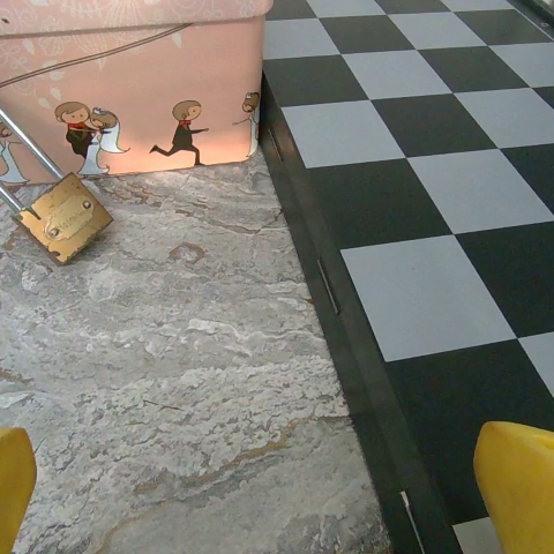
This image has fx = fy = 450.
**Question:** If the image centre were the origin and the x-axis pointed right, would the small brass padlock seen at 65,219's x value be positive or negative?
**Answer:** negative

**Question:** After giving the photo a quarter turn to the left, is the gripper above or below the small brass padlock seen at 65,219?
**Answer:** above

